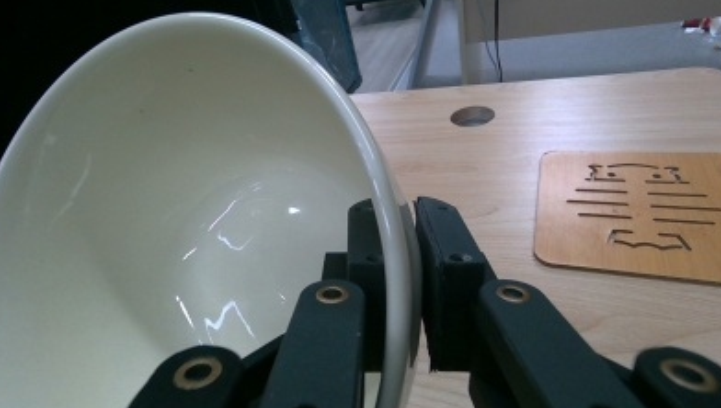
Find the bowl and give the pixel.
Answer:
[179, 215]

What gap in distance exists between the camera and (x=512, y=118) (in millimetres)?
431

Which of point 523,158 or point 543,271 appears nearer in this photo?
point 543,271

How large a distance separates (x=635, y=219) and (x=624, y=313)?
83mm

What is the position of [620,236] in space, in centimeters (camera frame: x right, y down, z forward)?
(18.1, 2.2, 27.2)

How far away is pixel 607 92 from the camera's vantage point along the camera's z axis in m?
0.43

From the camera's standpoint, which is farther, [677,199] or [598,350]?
[677,199]

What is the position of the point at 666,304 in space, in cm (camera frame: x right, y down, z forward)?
(18.1, 5.9, 23.1)

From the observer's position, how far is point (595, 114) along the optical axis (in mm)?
402

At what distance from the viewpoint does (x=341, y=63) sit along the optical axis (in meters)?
2.04

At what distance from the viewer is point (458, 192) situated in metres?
0.35

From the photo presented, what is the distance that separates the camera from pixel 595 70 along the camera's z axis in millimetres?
1822

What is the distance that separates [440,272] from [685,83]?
487 mm

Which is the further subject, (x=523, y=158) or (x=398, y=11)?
(x=398, y=11)

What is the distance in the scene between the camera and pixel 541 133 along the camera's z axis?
398mm

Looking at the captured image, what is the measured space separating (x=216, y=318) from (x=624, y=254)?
25.3 cm

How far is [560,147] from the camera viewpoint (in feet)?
1.22

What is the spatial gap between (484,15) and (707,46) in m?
1.17
